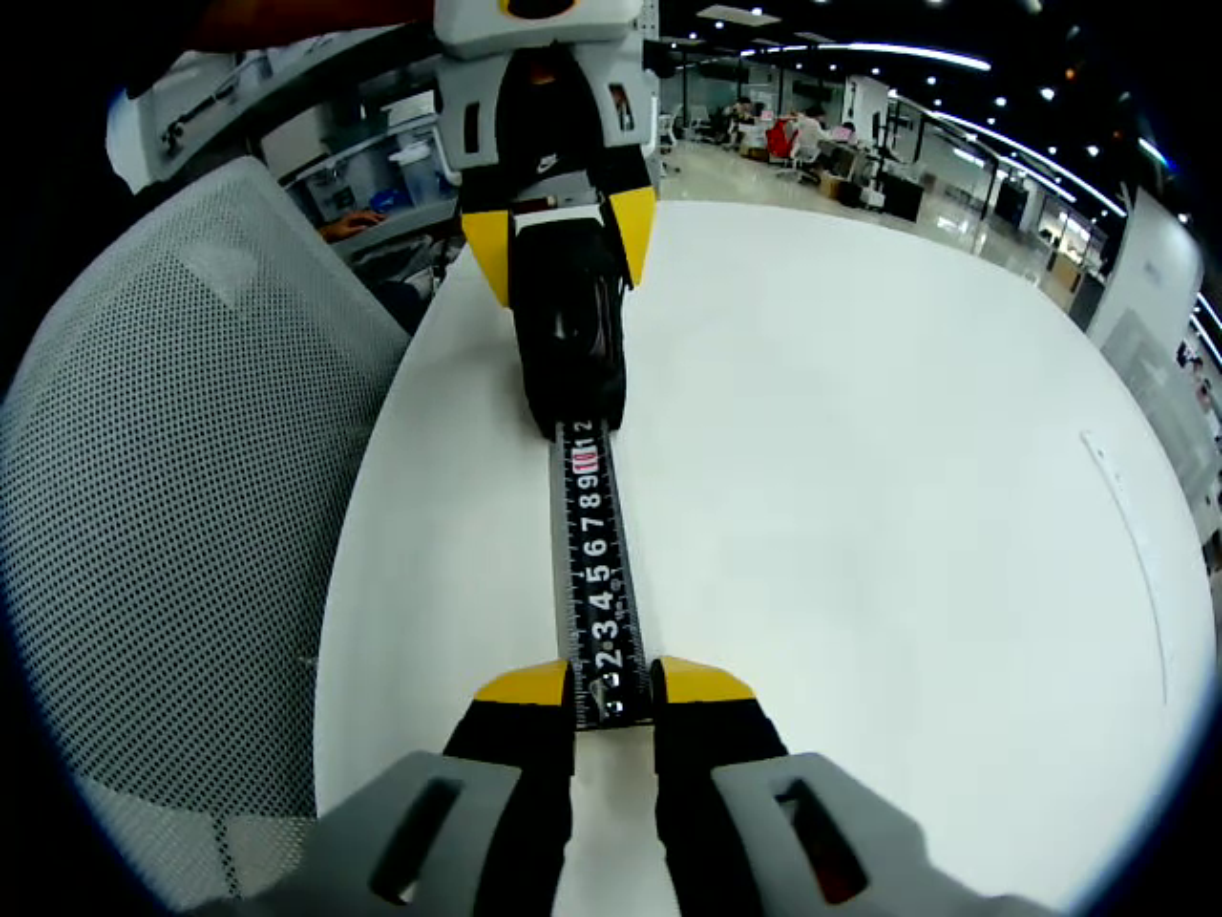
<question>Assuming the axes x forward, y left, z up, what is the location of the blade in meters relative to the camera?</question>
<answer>(0.138, 0.008, -0.028)</answer>
